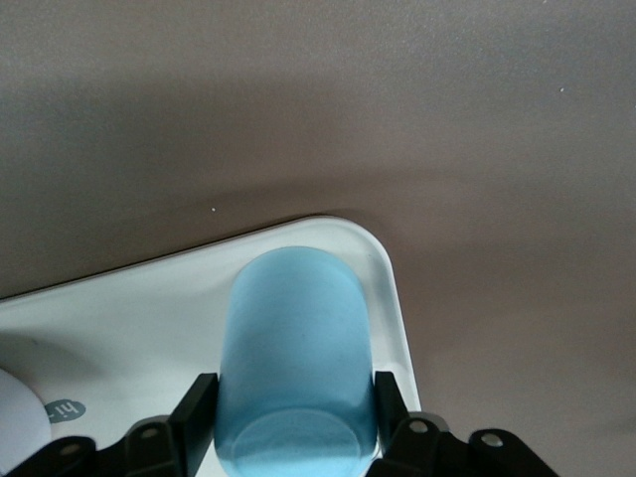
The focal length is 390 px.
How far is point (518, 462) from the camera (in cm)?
9.4
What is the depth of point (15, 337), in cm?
19.9
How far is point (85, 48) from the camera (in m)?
0.151
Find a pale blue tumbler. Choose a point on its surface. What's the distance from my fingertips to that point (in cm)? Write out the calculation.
Where the fingertips would meet: pixel (296, 388), depth ~ 16.4 cm
Pale blue tumbler: pixel (295, 367), depth ~ 12.6 cm
Ahead = object depth - fingertip depth = 12.6 - 16.4 = -3.8 cm
Right of the fingertips ~ 0.2 cm
Down from the fingertips ~ -2.2 cm
Total distance = sqrt(ahead**2 + right**2 + down**2) = sqrt((-3.8)**2 + 0.2**2 + (-2.2)**2) = 4.4 cm
